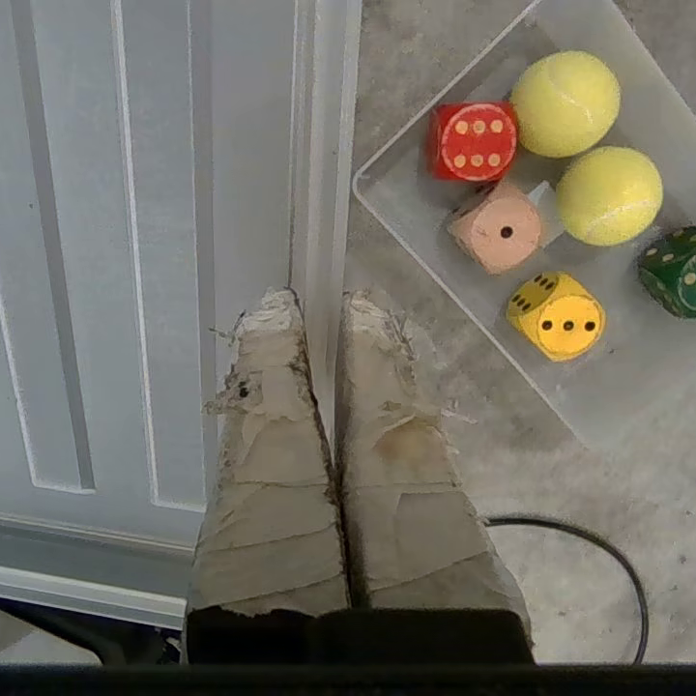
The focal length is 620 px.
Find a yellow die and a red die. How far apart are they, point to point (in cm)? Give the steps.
Yellow die: pixel (556, 312), depth ≈ 42.5 cm
Red die: pixel (470, 151), depth ≈ 39.5 cm
Offset in the image plane ≈ 12.3 cm
Depth offset = 42.5 − 39.5 = 3.0 cm
Straight-line distance = √(offset in the image plane² + depth offset²) = √(12.3² + 3.0²) = 12.7 cm
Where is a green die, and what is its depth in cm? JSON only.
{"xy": [693, 264], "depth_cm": 41.2}
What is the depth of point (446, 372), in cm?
49.9
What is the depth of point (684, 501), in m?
0.527
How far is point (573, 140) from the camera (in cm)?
38.5
